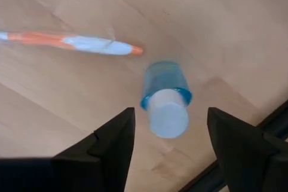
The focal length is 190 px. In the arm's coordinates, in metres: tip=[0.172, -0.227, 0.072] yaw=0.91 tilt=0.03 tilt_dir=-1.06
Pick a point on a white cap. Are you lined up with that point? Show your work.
White cap: at (167, 99)
Spot straight below the gripper: (174, 116)
Offset right in the picture ≈ -0.004 m
Offset up in the picture ≈ 0.008 m
Picture right, in the arm's axes = (cos(yaw), sin(yaw)) = (cos(0.91), sin(0.91)) = (0.614, 0.790)
Picture up, in the arm's axes = (-sin(yaw), cos(yaw)) = (-0.790, 0.614)
Move = offset right × picture right + offset up × picture up = -0.004 × (0.614, 0.790) + 0.008 × (-0.790, 0.614) = (-0.009, 0.002) m
Goal = tip + move = (0.172, -0.227) + (-0.009, 0.002) = (0.163, -0.225) m
Distance to move = √((-0.009)² + 0.002²) = 0.009 m
Lined up (within 0.02 m)? 0.009 < 0.02, so yes
